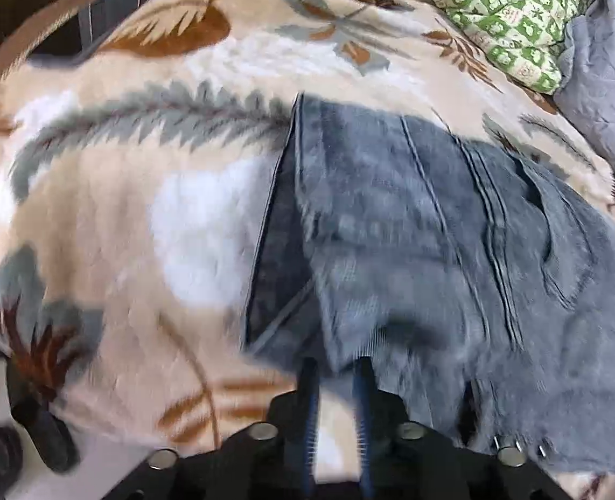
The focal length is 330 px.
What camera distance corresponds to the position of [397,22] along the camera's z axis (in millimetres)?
334

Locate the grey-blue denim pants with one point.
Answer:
(439, 230)

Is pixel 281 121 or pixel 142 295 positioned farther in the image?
pixel 281 121

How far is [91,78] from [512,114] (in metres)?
0.481

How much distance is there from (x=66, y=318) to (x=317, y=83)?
261 mm

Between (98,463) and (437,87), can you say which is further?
(437,87)

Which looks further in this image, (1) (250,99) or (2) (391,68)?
(2) (391,68)

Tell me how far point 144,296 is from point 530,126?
0.499 m

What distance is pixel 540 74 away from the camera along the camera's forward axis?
385 mm

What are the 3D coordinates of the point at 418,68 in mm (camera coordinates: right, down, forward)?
(119, -209, 323)

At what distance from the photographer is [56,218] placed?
0.174 meters

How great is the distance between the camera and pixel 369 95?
10.97 inches

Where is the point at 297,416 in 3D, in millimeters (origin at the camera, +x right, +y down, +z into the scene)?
(-3, 46, 84)

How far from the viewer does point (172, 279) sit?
18.3cm

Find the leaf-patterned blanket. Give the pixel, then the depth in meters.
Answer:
(99, 219), 0.181 meters

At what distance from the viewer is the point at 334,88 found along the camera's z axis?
0.882 ft

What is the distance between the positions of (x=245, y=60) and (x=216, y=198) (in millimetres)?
143

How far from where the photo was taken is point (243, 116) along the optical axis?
9.11 inches

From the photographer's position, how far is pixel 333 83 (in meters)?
0.272
